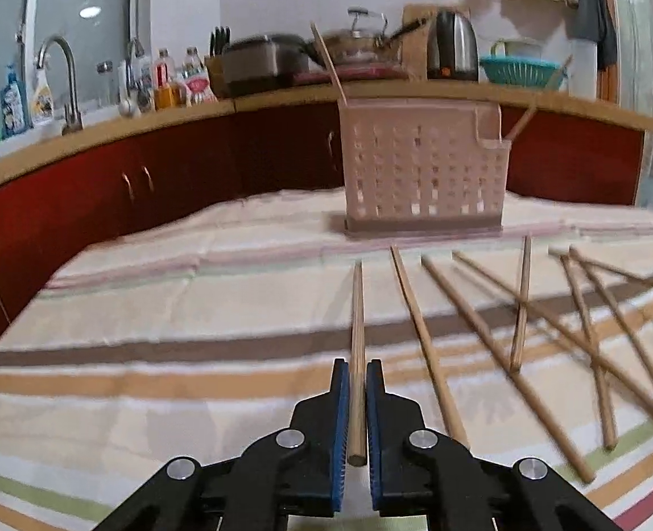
### the depth at pixel (x=110, y=51) in inches? Tell me briefly.
Pixel (x=110, y=51) is at a depth of 44.8 inches.

### So which is further, pixel (x=426, y=480) or pixel (x=71, y=367)? Tell me briefly.
Of pixel (x=426, y=480) and pixel (x=71, y=367), the more distant from the viewpoint is pixel (x=71, y=367).

### please estimate depth for pixel (x=262, y=197)
In inches, please. Tell me briefly.
From where the picture was taken, pixel (x=262, y=197) is about 24.8 inches away.

### Which of pixel (x=186, y=33) and pixel (x=263, y=180) is at the front, depth-wise? Tell me briefly.
In the depth comparison of pixel (x=186, y=33) and pixel (x=263, y=180), the closer one is pixel (x=263, y=180).

### Please report the distance between the lens and pixel (x=445, y=371). In inches, please. Tell me briefly.
The camera sees pixel (x=445, y=371) at a depth of 7.8 inches.

